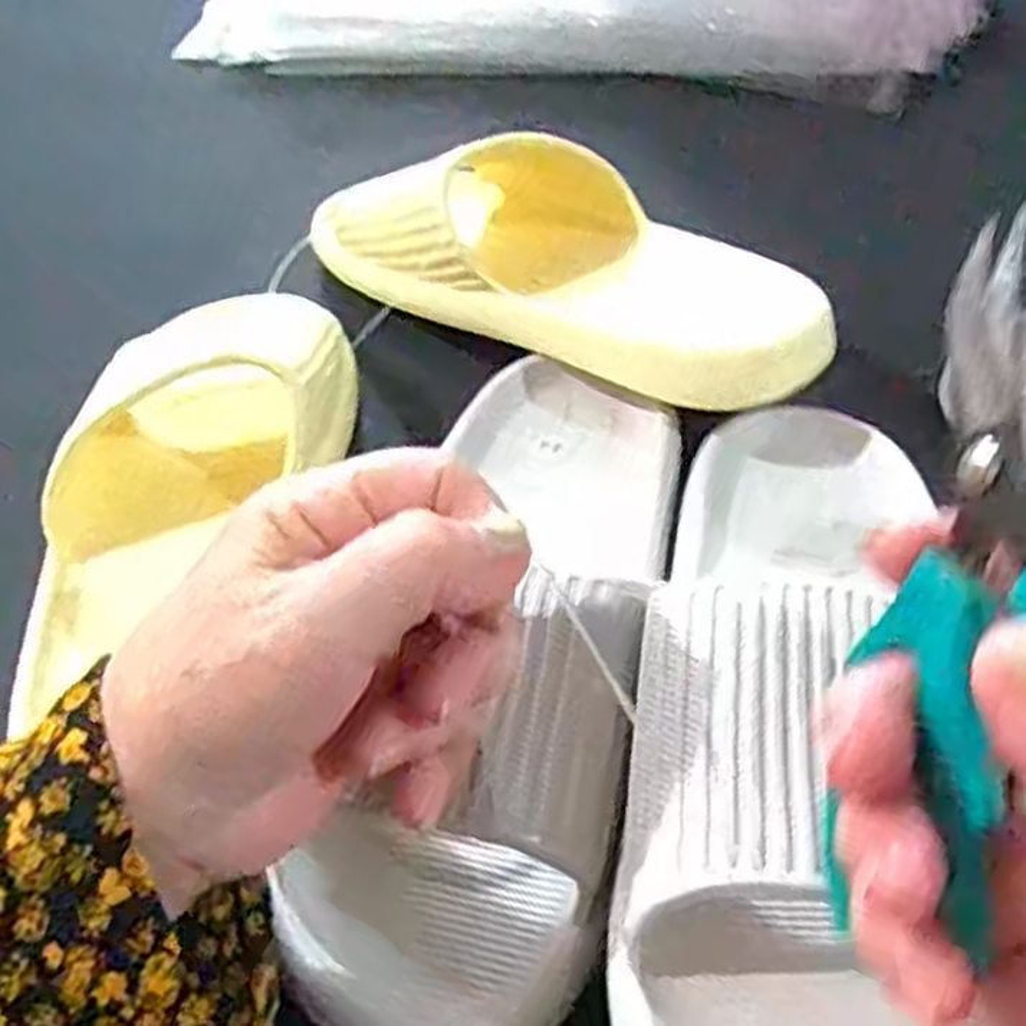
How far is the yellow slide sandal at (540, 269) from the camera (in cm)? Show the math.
Edge pixels: (328, 196), (824, 368)
Physical size ≈ 21.9 cm
Size in pixels = sqrt((824 - 328)^2 + (368 - 196)^2) = 525 px
Focal length ≈ 1090 px
Depth = focal length * physical size / size in pixels = 1090 * 21.9 / 525 = 45.5 cm
